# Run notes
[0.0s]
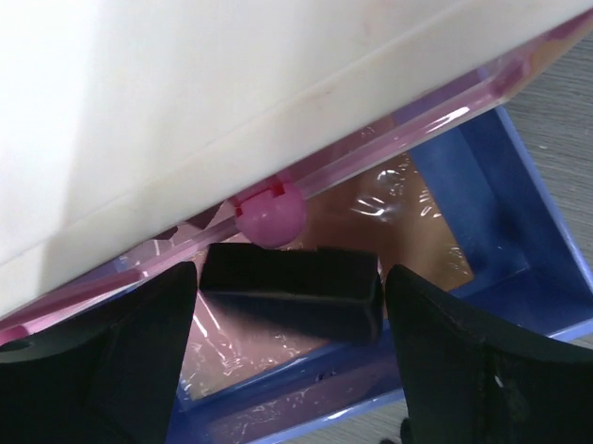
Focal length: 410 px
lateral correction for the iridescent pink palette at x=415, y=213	Right
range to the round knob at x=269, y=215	10.3 cm
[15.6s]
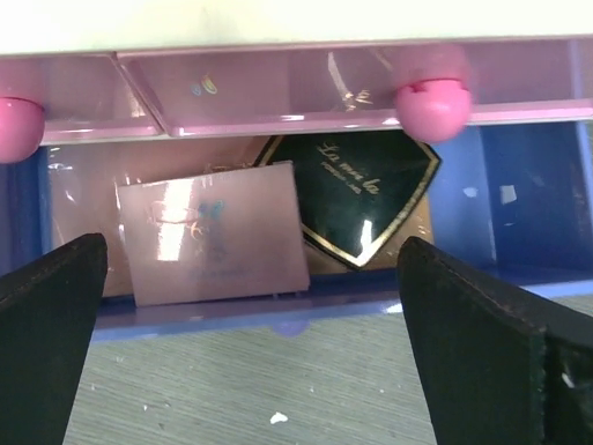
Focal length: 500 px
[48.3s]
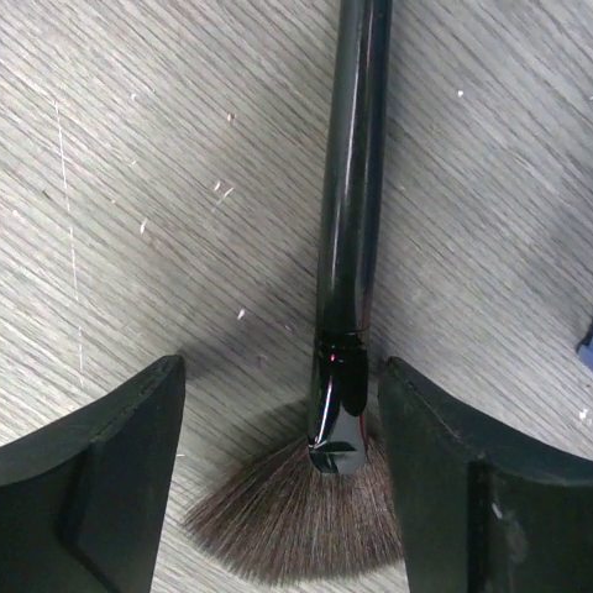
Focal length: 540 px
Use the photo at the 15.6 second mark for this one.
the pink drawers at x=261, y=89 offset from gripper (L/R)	Right 0.4 cm
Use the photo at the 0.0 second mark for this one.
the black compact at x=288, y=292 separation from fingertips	1.8 cm
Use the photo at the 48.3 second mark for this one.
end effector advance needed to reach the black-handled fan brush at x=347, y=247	1.1 cm
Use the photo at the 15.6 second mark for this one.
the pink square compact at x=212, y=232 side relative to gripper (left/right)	Left
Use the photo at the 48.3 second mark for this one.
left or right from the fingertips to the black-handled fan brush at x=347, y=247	Right
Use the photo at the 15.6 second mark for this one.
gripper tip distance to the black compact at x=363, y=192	8.0 cm
